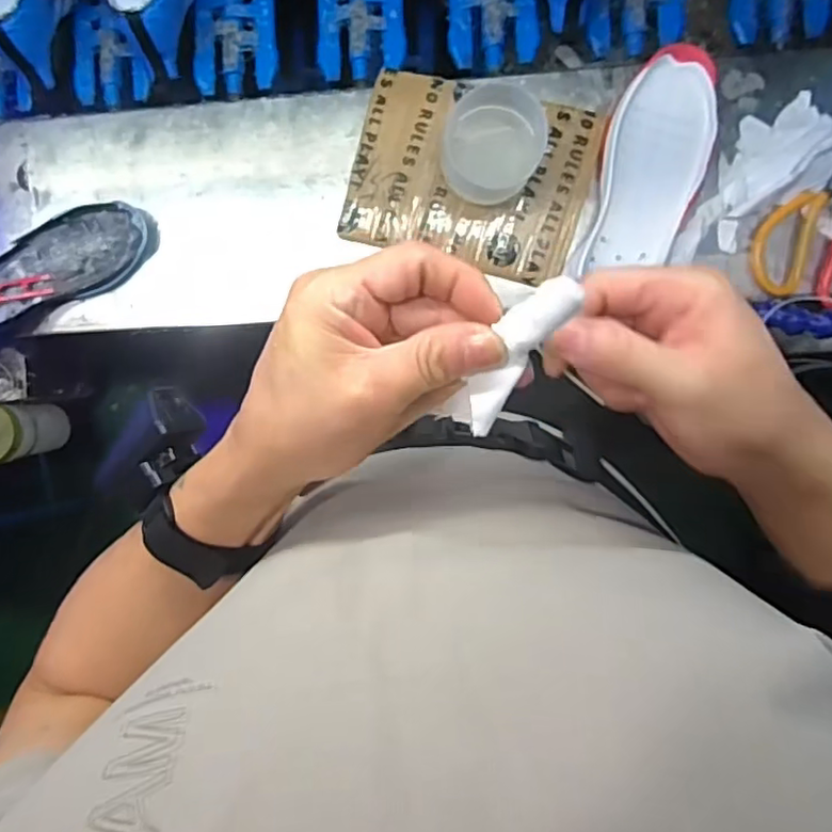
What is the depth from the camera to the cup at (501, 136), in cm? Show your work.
Opposite edges: (495, 81), (495, 205)
Actual size parallel to the image plane ≈ 12.1 cm
Size in the image = 205 - 81 = 124 px
Focal length ≈ 660 px
Distance = focal length * actual size / size in the image = 660 * 12.1 / 124 = 64.4 cm
